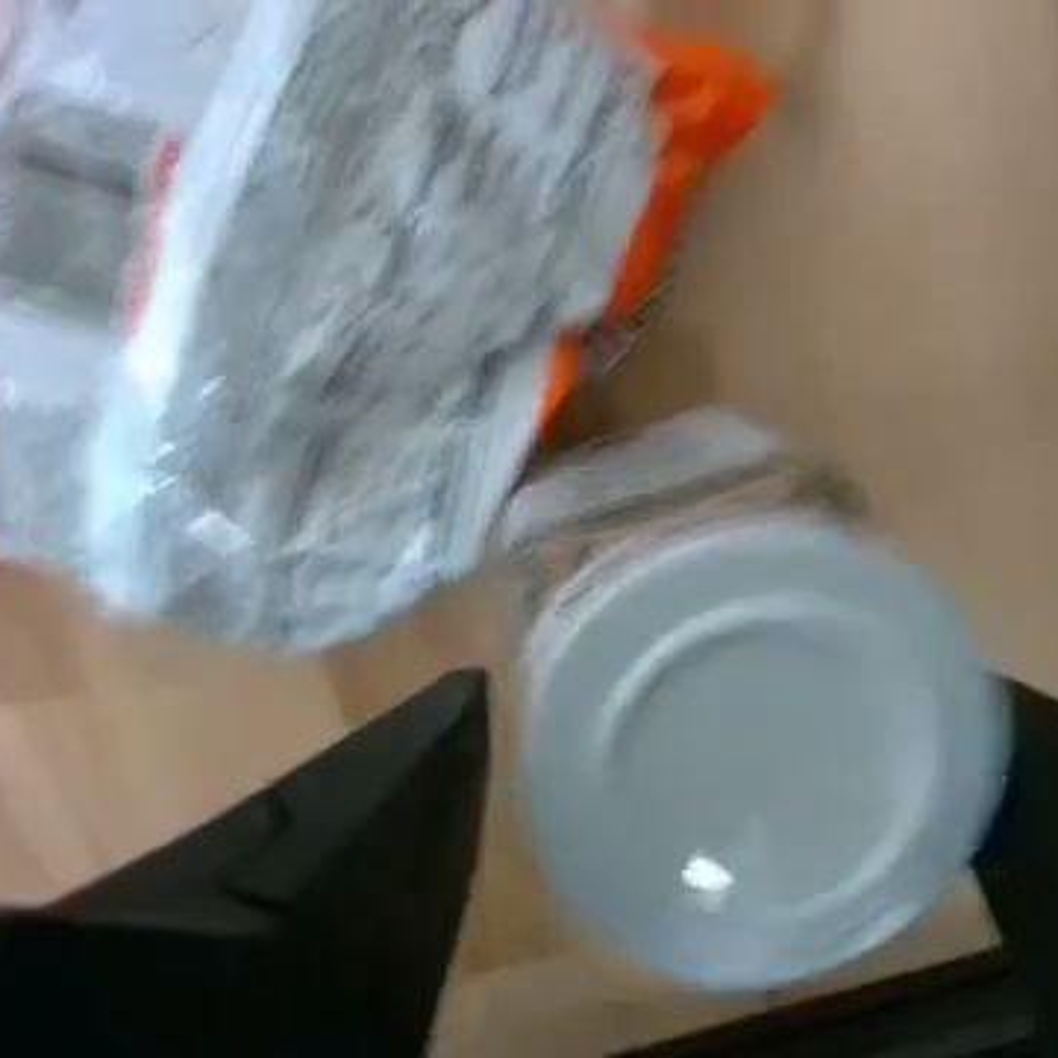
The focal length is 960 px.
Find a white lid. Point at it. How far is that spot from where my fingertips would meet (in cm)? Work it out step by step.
Where the fingertips would meet: at (722, 705), depth: about 11.0 cm
White lid: at (765, 747), depth: about 8.0 cm
Forward = object depth - fingertip depth = 8.0 - 11.0 = -3.0 cm
Right of the fingertips: about 0.1 cm
Down from the fingertips: about -0.1 cm
Distance = sqrt(forward^2 + right^2 + down^2) = sqrt((-3.0)^2 + 0.1^2 + (-0.1)^2) = 3.0 cm
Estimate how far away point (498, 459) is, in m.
0.139
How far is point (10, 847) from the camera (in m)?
0.188
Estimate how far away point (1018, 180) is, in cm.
17.9
